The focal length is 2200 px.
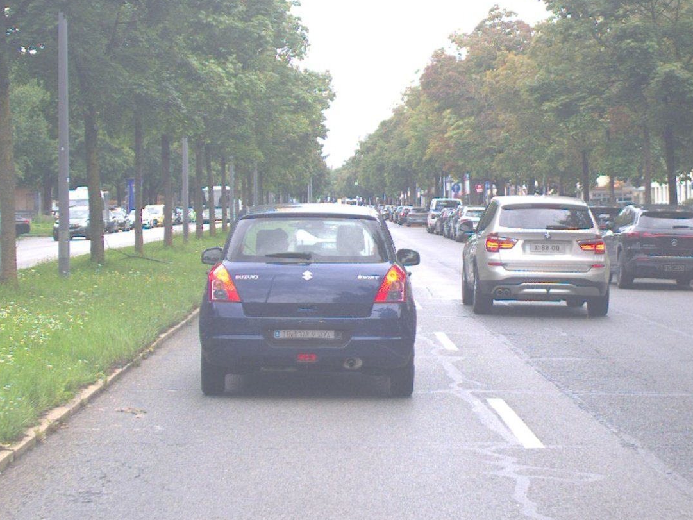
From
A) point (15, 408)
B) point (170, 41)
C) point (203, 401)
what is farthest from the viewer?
point (170, 41)

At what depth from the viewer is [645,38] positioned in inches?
1908

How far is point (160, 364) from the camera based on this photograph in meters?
20.0

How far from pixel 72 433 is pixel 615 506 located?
4.34 metres

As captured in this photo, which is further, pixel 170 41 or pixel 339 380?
pixel 170 41

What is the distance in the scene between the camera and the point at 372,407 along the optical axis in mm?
16262

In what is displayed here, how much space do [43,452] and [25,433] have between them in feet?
0.82

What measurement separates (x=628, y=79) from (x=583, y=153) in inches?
775

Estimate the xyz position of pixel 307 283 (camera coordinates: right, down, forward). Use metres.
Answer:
(-0.29, 0.17, 16.10)

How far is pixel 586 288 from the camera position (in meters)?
28.9

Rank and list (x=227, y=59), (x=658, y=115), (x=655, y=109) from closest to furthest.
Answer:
1. (x=227, y=59)
2. (x=658, y=115)
3. (x=655, y=109)

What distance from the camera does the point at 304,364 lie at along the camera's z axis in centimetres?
1603

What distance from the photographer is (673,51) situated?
48.5 metres

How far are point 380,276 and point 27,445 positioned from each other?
411 centimetres

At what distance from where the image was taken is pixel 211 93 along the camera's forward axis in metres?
46.8

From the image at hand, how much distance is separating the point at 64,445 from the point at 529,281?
1610cm

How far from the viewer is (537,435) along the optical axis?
47.2 feet

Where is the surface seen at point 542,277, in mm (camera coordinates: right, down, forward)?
(2581, 235, 28980)

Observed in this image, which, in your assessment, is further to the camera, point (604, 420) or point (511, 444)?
point (604, 420)

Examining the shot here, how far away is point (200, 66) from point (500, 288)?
14.6 m

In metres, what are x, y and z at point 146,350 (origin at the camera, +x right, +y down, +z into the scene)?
(-1.81, 0.81, 19.98)

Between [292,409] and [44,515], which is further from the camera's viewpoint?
[292,409]

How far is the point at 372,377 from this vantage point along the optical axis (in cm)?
1615
